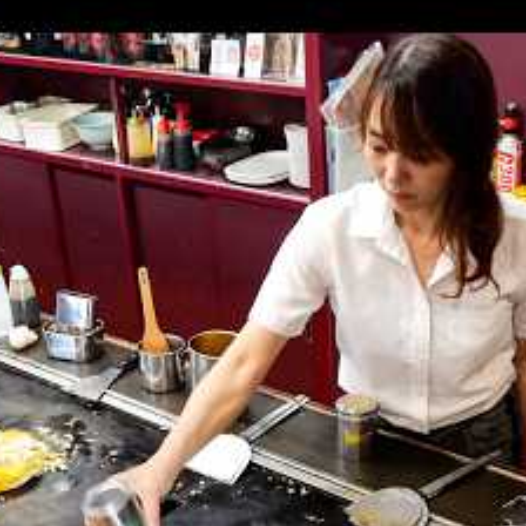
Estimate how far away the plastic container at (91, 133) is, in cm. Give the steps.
Edge pixels: (73, 127), (115, 127)
Actual span: about 21.1 cm
Apparent span = 115 - 73 = 42 px
Focal length: about 920 px
Depth = focal length * actual span / apparent span = 920 * 21.1 / 42 = 462.2 cm
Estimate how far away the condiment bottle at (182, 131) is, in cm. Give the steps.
Edge pixels: (178, 101), (184, 171)
Actual span: about 32.3 cm
Apparent span = sqrt((184 - 178)^2 + (171 - 101)^2) = 70 px
Depth = focal length * actual span / apparent span = 920 * 32.3 / 70 = 424.5 cm
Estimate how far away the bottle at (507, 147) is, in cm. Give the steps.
Edge pixels: (514, 102), (505, 192)
Actual span: about 35.4 cm
Apparent span = sqrt((514 - 505)^2 + (192 - 102)^2) = 90 px
Depth = focal length * actual span / apparent span = 920 * 35.4 / 90 = 361.9 cm
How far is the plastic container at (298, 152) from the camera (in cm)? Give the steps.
Edge pixels: (295, 123), (301, 189)
Actual span: about 27.5 cm
Apparent span = sqrt((301 - 295)^2 + (189 - 123)^2) = 66 px
Depth = focal length * actual span / apparent span = 920 * 27.5 / 66 = 383.3 cm
